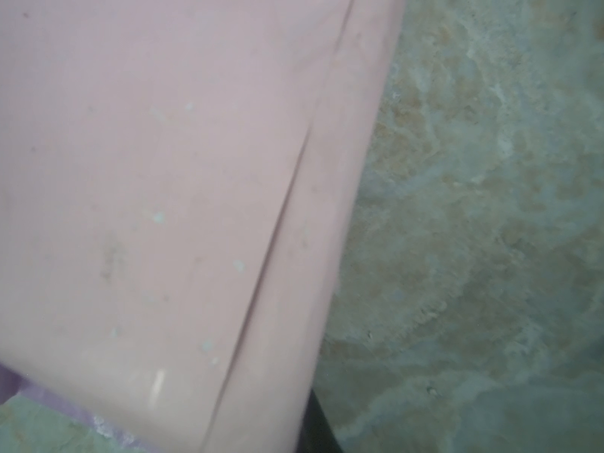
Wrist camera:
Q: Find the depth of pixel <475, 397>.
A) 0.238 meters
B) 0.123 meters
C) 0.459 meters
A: B
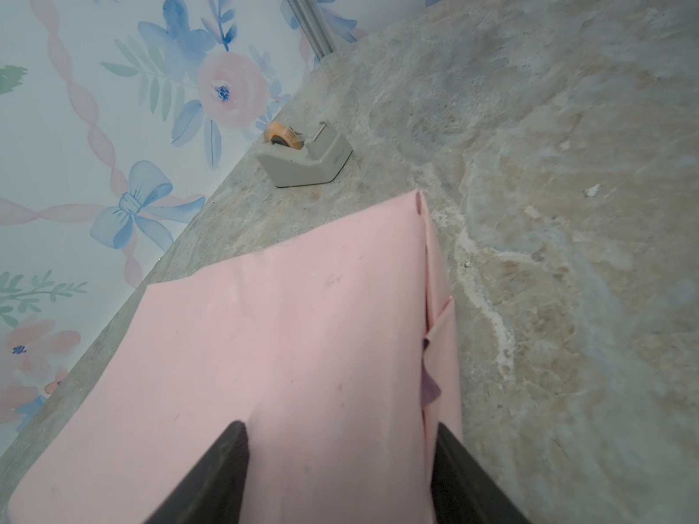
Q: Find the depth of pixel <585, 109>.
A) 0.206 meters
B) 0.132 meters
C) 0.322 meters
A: A
